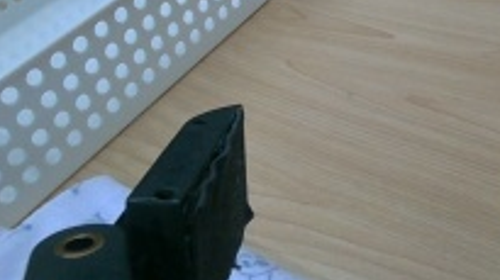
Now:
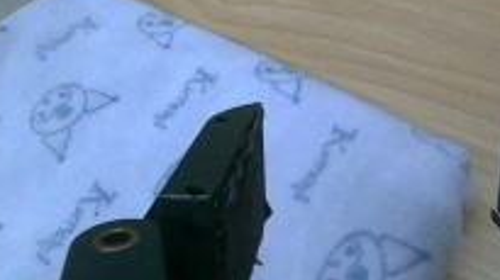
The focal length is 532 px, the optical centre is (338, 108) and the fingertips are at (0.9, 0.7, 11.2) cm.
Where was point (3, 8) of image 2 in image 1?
[24, 200]
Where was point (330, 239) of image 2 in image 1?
out of view
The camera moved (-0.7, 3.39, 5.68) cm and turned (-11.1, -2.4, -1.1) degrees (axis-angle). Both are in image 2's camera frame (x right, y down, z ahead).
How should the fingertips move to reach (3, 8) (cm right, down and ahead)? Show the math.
In image 1: (24, 200)
Lens distortion: small
With the camera's turn undone = (24, 200) rotated by (11.1, 2.4, 1.1) degrees = (57, 90)
Shift in y = 90 - 8 = 82 px
Pixels from centre = 90 - 108 = -18 px
Depth = (focal length * move down - pixels from centre * move ahead) / shift = (532 * 3.39 - (-18) * 5.68) / 82 = (1803.48 - (-102.24)) / 82 = 1905.72 / 82 = 23.2 cm
Right of the camera = (x - centre x) * depth / focal length = (3 - 338) * 23.2 / 532 = -14.6 cm
Down from the camera = (y - centre y) * depth / focal length = (8 - 108) * 23.2 / 532 = -4.4 cm
From the fingertips = (right, down, depth) - fingertips = (-14.6, -4.4, 23.2) - (0.9, 0.7, 11.2) = (-15.5, -5.1, 12.0) cm
Between the fingers? no
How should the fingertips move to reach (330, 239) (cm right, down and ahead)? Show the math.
In image 1: out of view, so can't triangulate
Depth by eye ~ 13.6 cm
Right of the camera = (x - centre x) * depth / focal length = (330 - 338) * 13.6 / 532 = -0.2 cm
Down from the camera = (y - centre y) * depth / focal length = (239 - 108) * 13.6 / 532 = 3.3 cm
From the fingertips = (right, down, depth) - fingertips = (-0.2, 3.3, 13.6) - (0.9, 0.7, 11.2) = (-1.1, 2.6, 2.4) cm
Between the fingers? no
